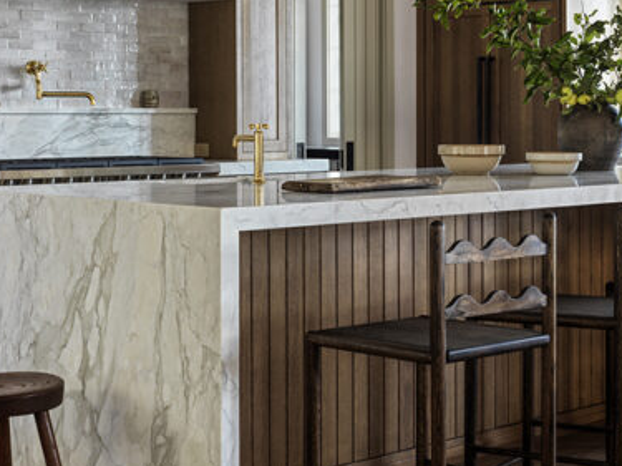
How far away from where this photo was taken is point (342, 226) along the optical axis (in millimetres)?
3930

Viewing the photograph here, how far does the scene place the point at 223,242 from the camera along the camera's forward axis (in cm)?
319

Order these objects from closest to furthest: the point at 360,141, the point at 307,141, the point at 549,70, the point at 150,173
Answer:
the point at 549,70, the point at 150,173, the point at 360,141, the point at 307,141

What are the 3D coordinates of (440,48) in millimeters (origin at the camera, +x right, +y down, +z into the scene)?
(779, -1111, 7953)

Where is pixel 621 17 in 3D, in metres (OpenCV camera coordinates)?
(1.15, -0.80, 4.81)

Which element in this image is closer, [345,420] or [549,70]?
[345,420]

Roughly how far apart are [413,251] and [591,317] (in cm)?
75

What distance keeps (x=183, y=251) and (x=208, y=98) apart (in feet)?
12.9

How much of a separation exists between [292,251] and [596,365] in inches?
60.6

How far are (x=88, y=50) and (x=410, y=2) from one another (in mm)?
2095

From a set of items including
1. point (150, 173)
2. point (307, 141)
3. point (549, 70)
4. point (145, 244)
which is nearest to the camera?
point (145, 244)

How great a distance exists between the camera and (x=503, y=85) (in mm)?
7649

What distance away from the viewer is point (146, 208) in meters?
3.44

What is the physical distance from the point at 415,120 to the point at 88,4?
7.41ft

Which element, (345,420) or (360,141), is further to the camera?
(360,141)

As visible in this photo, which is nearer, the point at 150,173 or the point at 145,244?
the point at 145,244

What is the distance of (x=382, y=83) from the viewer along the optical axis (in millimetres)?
8098

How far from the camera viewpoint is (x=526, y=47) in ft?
15.4

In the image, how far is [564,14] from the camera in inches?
285

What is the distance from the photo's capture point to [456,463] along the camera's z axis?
4304 mm

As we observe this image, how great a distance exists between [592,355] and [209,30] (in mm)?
3174

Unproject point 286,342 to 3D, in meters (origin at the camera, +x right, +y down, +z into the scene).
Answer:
(-0.07, 0.31, 3.83)

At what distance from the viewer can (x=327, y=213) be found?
3329mm
